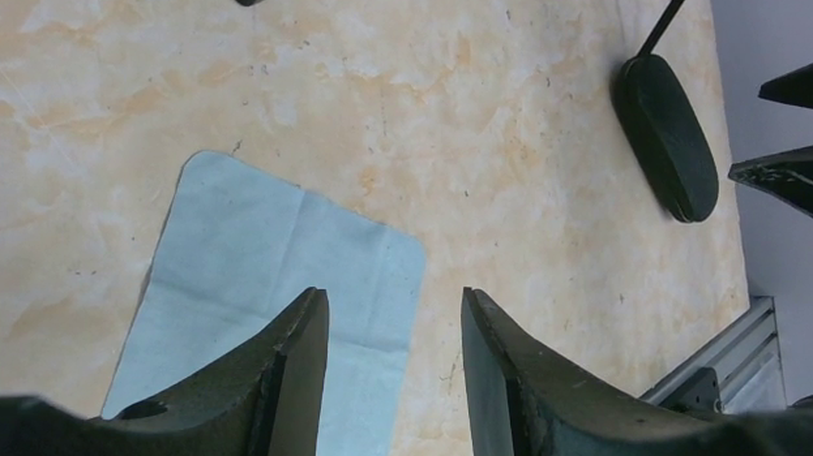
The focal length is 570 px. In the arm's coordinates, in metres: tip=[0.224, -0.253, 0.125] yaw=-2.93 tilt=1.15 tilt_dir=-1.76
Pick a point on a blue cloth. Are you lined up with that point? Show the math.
Blue cloth: at (264, 270)
Spot straight below the gripper: (216, 304)
Offset right in the image ~ 0.022 m
Offset up in the image ~ 0.015 m
Image right, in the arm's axes = (cos(yaw), sin(yaw)) = (cos(-2.93), sin(-2.93)) = (-0.978, -0.210)
Image up, in the arm's axes = (-sin(yaw), cos(yaw)) = (0.210, -0.978)
Move = offset right * image right + offset up * image up = 0.022 * (-0.978, -0.210) + 0.015 * (0.210, -0.978) = (-0.018, -0.019) m
New position = tip + move = (0.224, -0.253) + (-0.018, -0.019) = (0.206, -0.272) m
Distance to move = sqrt((-0.018)**2 + (-0.019)**2) = 0.026 m
Lined up (within 0.02 m)? 0.026 >= 0.02, so no
